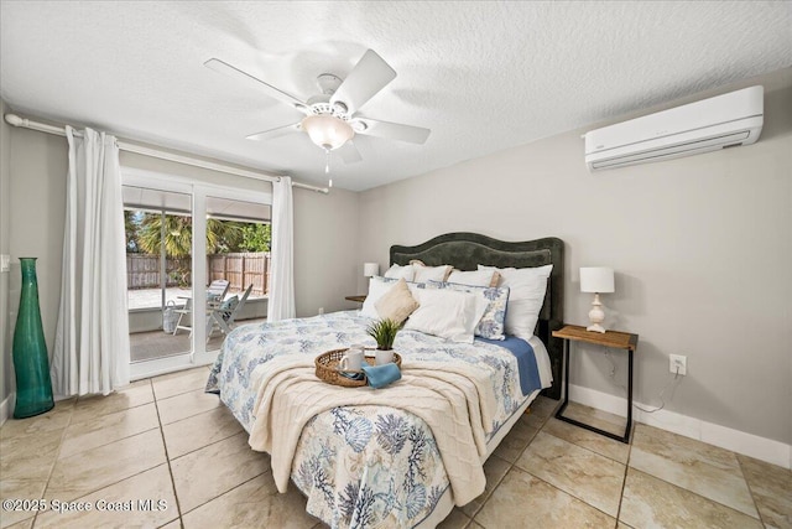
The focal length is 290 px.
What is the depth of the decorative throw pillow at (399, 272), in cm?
337.2
